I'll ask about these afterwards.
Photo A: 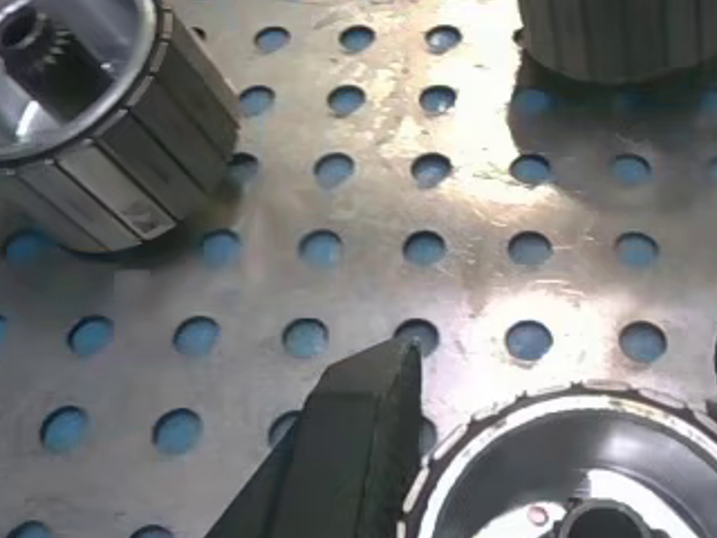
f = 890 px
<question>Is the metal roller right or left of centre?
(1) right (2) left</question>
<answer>(2) left</answer>
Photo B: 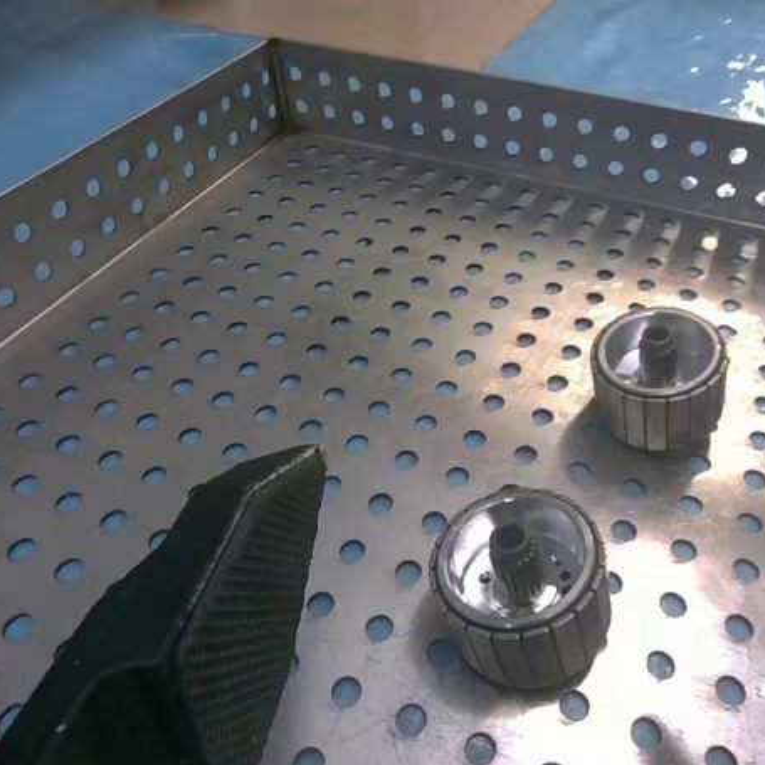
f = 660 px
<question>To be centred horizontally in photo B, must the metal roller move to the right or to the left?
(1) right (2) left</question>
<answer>(2) left</answer>
